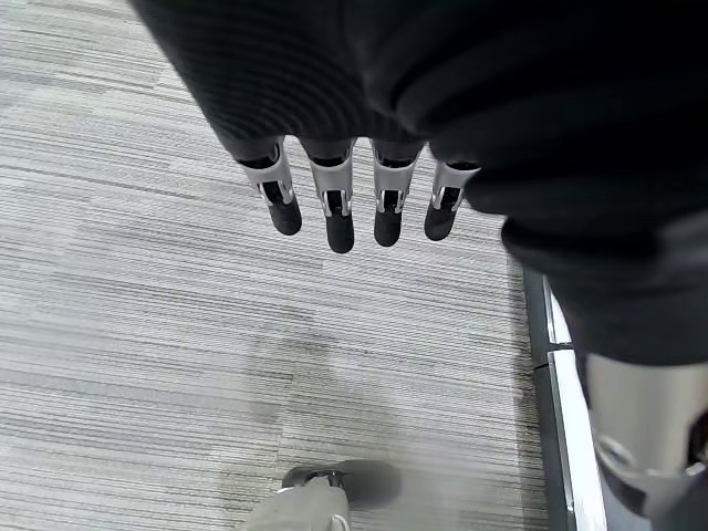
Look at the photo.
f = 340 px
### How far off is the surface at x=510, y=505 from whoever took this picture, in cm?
Around 52.7 centimeters.

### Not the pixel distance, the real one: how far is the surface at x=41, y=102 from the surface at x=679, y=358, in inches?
Roughly 37.6 inches in a straight line.

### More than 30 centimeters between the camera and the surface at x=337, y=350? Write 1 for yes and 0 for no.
1

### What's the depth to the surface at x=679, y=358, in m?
Depth: 0.064 meters.

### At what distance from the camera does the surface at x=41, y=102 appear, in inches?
About 25.5 inches from the camera.

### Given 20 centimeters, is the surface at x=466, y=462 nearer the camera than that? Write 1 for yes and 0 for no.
0

